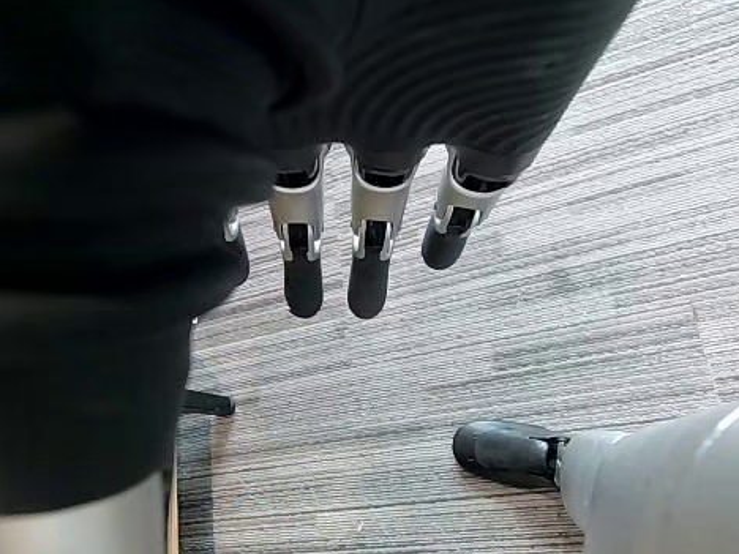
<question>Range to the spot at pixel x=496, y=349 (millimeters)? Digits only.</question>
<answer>553</answer>
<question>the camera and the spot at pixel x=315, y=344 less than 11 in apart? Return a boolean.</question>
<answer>false</answer>
